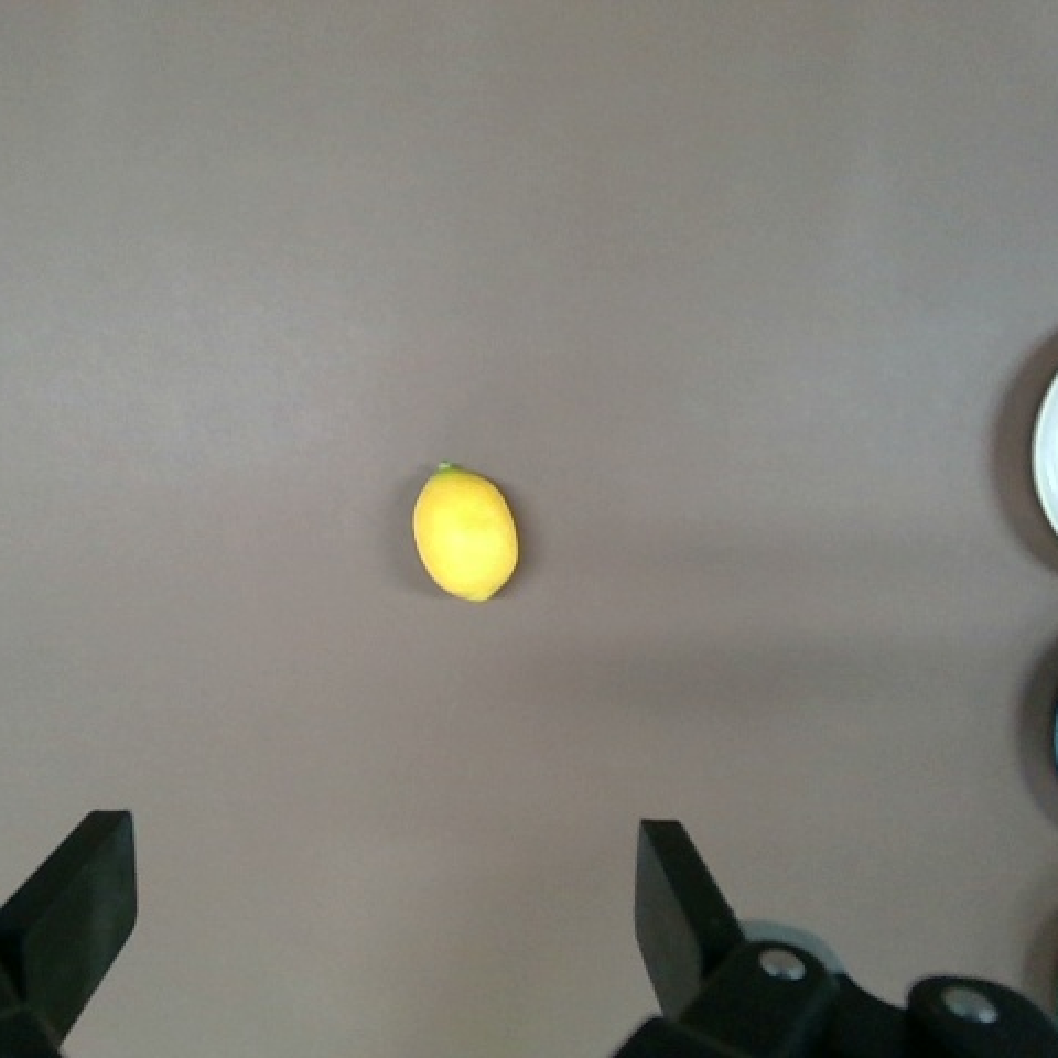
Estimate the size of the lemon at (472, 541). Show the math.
True size ≈ 7.8 cm
Edge pixels: (421, 490), (507, 575)
Apparent size = √((507 - 421)² + (575 - 490)²) = 121 px
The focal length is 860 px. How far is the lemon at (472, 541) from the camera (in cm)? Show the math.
Distance from the camera = focal length · true size / apparent size = 860 · 7.8 / 121 = 55.4 cm
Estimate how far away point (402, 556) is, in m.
0.596
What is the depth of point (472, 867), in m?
0.619
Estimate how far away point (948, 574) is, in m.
0.585
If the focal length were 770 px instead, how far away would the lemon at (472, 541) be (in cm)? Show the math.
Distance from the camera = focal length · true size / apparent size = 770 · 7.8 / 121 = 49.6 cm
